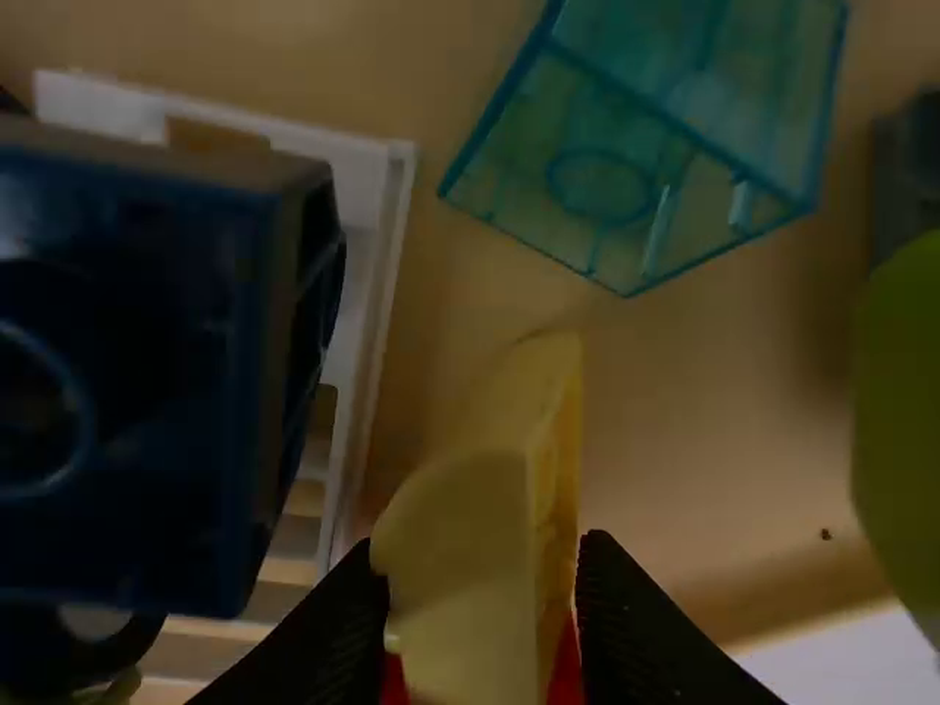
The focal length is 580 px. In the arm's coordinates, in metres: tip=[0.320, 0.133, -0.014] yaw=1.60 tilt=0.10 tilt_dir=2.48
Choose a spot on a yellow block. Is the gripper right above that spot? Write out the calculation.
Yellow block: pixel (470, 564)
Where the gripper would land: (485, 566)
Offset right in the image ≈ -0.002 m
Offset up in the image ≈ 0.018 m
Image right, in the arm's axes = (cos(yaw), sin(yaw)) = (cos(1.60), sin(1.60)) = (-0.029, 1.000)
Image up, in the arm's axes = (-sin(yaw), cos(yaw)) = (-1.000, -0.029)
Move = offset right × image right + offset up × image up = -0.002 × (-0.029, 1.000) + 0.018 × (-1.000, -0.029) = (-0.018, -0.003) m
Target = tip + move = (0.320, 0.133) + (-0.018, -0.003) = (0.302, 0.130) m
Distance to move = √((-0.018)² + (-0.003)²) = 0.018 m
Lined up (within 0.02 m)? 0.018 < 0.02, so yes
